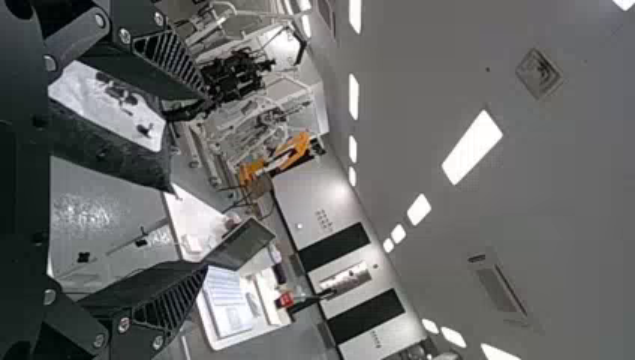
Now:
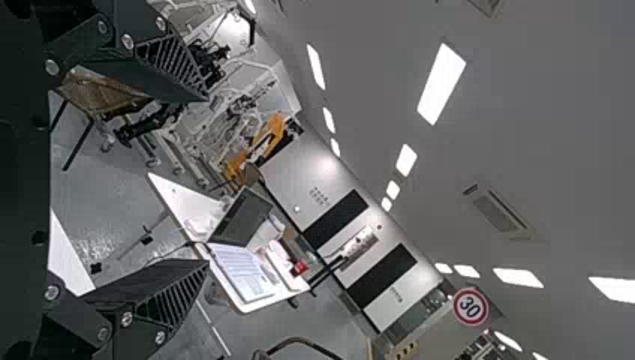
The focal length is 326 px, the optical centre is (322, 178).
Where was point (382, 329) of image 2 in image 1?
out of view
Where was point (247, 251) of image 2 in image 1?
[238, 275]
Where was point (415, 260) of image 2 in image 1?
[403, 309]
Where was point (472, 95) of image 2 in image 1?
[501, 167]
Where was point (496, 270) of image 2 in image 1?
[484, 346]
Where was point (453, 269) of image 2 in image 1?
[439, 330]
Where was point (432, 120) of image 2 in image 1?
[454, 180]
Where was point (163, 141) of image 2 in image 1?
[189, 132]
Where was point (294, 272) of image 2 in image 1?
[278, 303]
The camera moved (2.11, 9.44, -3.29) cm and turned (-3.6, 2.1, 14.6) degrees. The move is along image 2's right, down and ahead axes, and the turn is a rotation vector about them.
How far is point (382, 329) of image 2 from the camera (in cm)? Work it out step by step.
Same point in image 1: out of view, so can't triangulate
Depth ≈ 888.2 cm
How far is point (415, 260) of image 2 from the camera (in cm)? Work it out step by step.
Same point in image 1: (403, 309)
Lens distortion: small
Corrected for the turn = (403, 309) rotated by (3.6, -2.1, -14.6) degrees = (416, 263)
Shift in y = 263 - 260 = 3 px, too small to triangulate
Depth ≈ 907.9 cm
